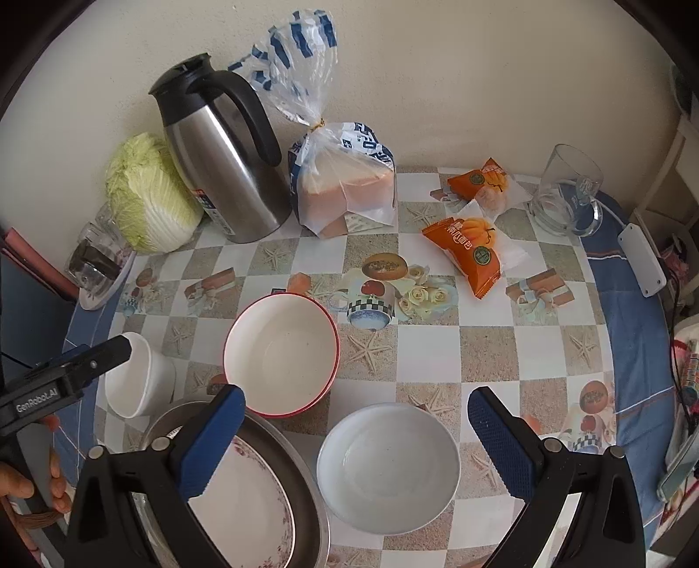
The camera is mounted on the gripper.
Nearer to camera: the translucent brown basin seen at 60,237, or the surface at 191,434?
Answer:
The camera can't see the translucent brown basin from here.
what depth is the plain white bowl seen at 389,467 at
Answer:
216mm
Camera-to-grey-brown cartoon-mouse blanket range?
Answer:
I don't see a grey-brown cartoon-mouse blanket.
